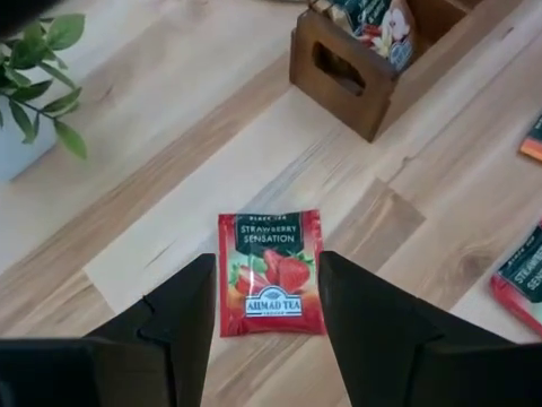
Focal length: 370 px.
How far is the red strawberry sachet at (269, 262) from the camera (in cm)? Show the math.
True size ≈ 7.0 cm
Endpoints: (268, 215), (272, 332)
Apparent size = √((272 − 268)² + (332 − 215)²) = 117 px
Depth = focal length × true size ÷ apparent size = 370 × 7.0 ÷ 117 = 22.1 cm
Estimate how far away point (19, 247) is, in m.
0.251
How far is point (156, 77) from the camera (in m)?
0.286
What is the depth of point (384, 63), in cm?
19.6
